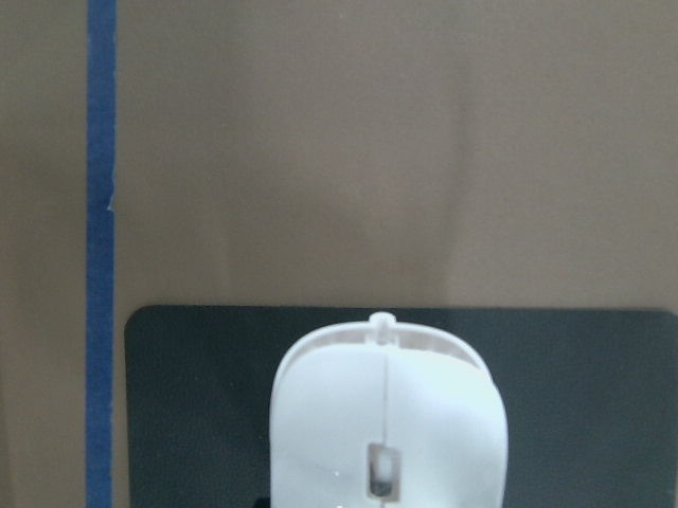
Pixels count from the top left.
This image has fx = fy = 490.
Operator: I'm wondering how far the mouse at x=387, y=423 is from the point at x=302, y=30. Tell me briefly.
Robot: Estimated: 131 millimetres.
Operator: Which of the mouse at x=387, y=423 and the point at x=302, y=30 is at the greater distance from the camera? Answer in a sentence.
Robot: The point at x=302, y=30, it's more distant.
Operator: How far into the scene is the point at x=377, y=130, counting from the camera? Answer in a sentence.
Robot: I'd estimate 173 millimetres.
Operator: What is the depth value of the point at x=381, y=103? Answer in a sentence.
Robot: The camera is 173 millimetres from the point at x=381, y=103.
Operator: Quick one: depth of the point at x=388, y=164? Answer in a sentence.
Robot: I'd say 175 millimetres.
